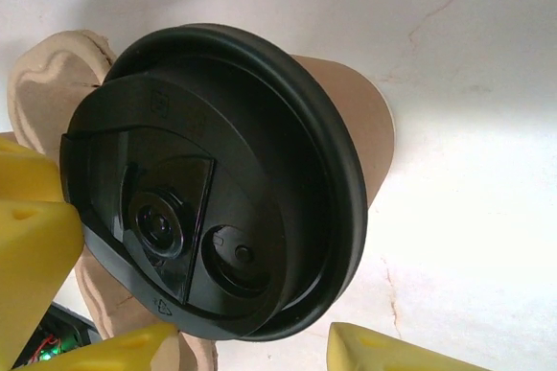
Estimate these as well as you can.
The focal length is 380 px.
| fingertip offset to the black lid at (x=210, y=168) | Left 0.01 metres, up 0.04 metres, forward 0.01 metres. |
